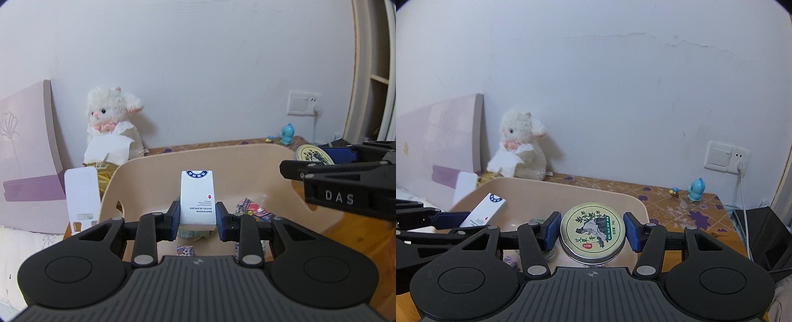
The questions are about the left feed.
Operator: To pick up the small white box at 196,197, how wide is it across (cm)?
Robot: About 2.9cm
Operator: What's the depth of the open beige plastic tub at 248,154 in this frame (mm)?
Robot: About 329mm
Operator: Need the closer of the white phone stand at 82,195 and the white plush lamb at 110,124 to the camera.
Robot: The white phone stand
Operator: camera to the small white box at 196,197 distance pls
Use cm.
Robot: About 15.2cm
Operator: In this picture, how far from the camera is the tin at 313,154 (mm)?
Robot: About 156mm
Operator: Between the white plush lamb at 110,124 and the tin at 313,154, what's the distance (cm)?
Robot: About 42.2cm
